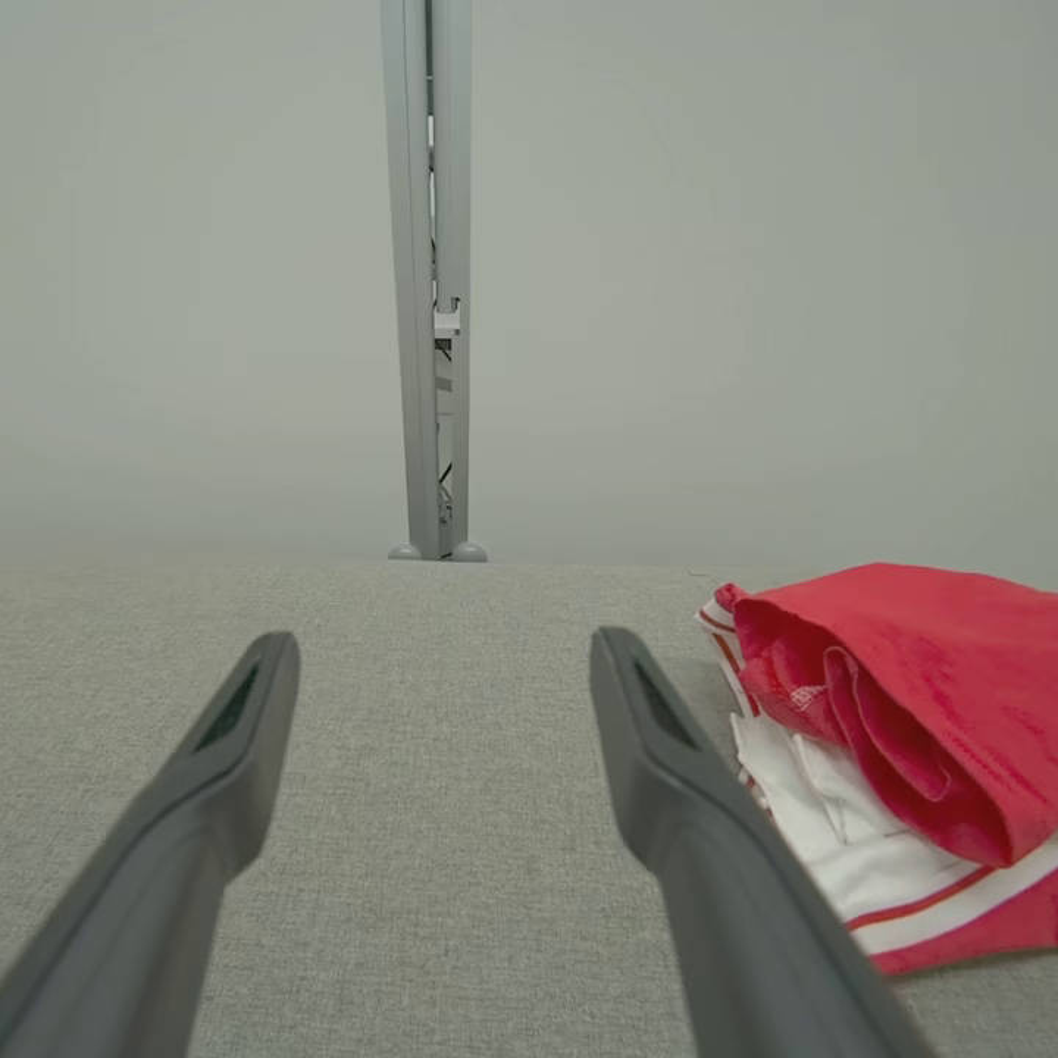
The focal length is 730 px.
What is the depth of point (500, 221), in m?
0.667
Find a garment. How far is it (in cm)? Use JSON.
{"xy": [1039, 783], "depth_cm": 21.6}
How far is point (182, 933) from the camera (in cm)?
6.8
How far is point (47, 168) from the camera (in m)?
0.675
